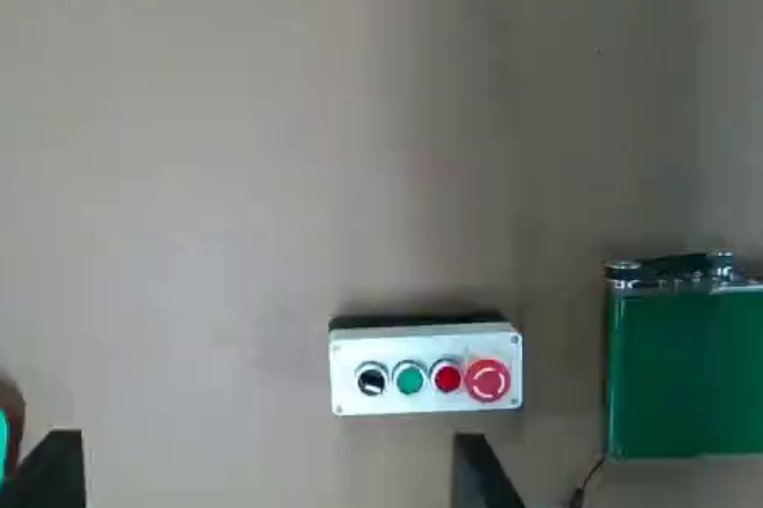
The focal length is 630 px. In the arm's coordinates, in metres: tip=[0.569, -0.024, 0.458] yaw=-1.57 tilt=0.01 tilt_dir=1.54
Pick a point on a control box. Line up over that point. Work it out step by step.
Control box: pixel (391, 367)
Going straight down, the gripper lands at: (311, 231)
Gap right in the picture ≈ 0.072 m
Gap up in the picture ≈ -0.113 m
Picture right, in the arm's axes = (cos(yaw), sin(yaw)) = (cos(-1.57), sin(-1.57)) = (0.001, -1.000)
Picture up, in the arm's axes = (-sin(yaw), cos(yaw)) = (1.000, 0.001)
Move = gap right * picture right + gap up * picture up = 0.072 * (0.001, -1.000) + (-0.113) * (1.000, 0.001) = (-0.113, -0.072) m
New position = tip + move = (0.569, -0.024) + (-0.113, -0.072) = (0.456, -0.096) m
Length of the move = sqrt((-0.113)^2 + (-0.072)^2) = 0.134 m
Already lined up (within 0.02 m)? 0.134 >= 0.02, so no
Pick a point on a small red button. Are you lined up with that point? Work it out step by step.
Small red button: pixel (488, 380)
Going straight down, the gripper lands at: (311, 231)
Gap right in the picture ≈ 0.155 m
Gap up in the picture ≈ -0.120 m
Picture right, in the arm's axes = (cos(yaw), sin(yaw)) = (cos(-1.57), sin(-1.57)) = (0.001, -1.000)
Picture up, in the arm's axes = (-sin(yaw), cos(yaw)) = (1.000, 0.001)
Move = gap right * picture right + gap up * picture up = 0.155 * (0.001, -1.000) + (-0.120) * (1.000, 0.001) = (-0.120, -0.155) m
New position = tip + move = (0.569, -0.024) + (-0.120, -0.155) = (0.449, -0.179) m
Length of the move = sqrt((-0.120)^2 + (-0.155)^2) = 0.196 m
Lined up (within 0.02 m)? 0.196 >= 0.02, so no
